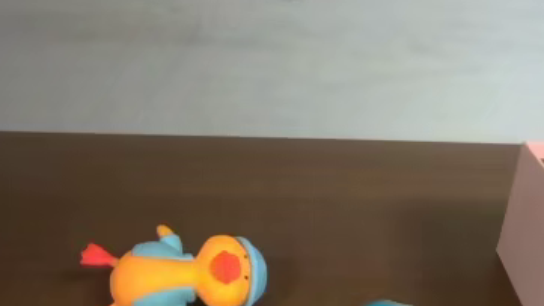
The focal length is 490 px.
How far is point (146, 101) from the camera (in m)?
0.600
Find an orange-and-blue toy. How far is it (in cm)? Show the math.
Pixel: (163, 278)
Opposite edges: (110, 282), (265, 282)
Size in the image = 265 - 110 = 155 px
True size: about 10.0 cm
Distance = focal length * true size / size in the image = 490 * 10.0 / 155 = 31.6 cm
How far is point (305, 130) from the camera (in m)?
0.621
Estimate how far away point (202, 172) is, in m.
0.535
